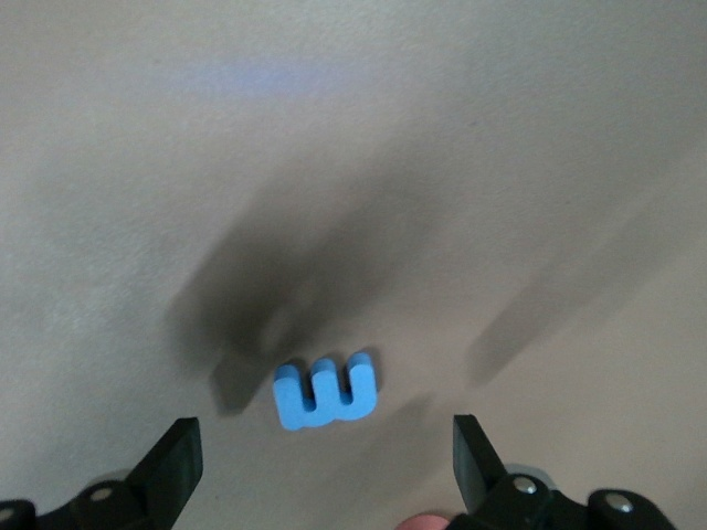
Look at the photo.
camera depth of pixel 223,33:
0.118 meters.
true distance pixel 301,424 to pixel 503,204:
0.108 meters.
range to pixel 138,379:
0.152 meters.
pixel 301,424 camera range:
0.160 meters.
farthest of pixel 676,502 and pixel 587,113:
Pixel 676,502.
